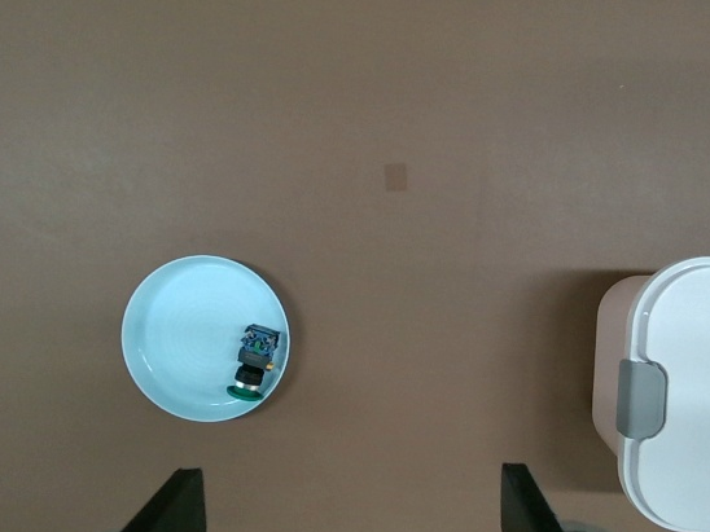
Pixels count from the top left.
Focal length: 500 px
Compute the lateral displacement of the blue plate located at (192, 308) from the center of the fingertips.

209 mm to the left

How far forward along the tool axis does the blue plate located at (192, 308) sit relative to the gripper's fingertips?

397 mm

In the wrist image, what vertical offset does the blue plate located at (192, 308) have from the end effector's pointing axis?

1 mm up

